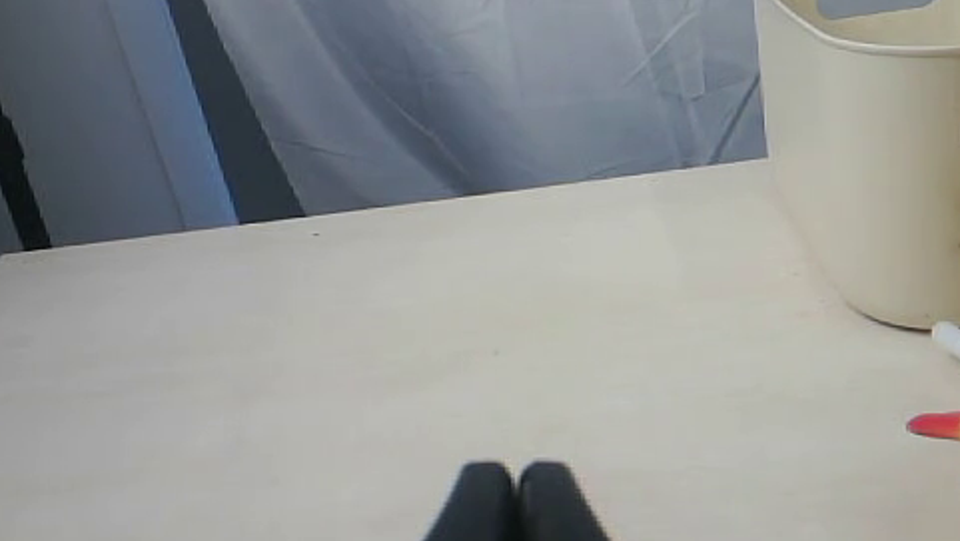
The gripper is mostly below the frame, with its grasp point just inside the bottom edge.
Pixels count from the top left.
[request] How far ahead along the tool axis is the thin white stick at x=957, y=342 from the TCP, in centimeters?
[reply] 31.3 cm from the fingertips.
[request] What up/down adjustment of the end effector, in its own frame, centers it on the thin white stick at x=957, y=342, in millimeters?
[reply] Move the gripper 119 mm down.
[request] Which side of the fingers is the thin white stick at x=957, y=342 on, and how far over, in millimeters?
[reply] About 204 mm right.
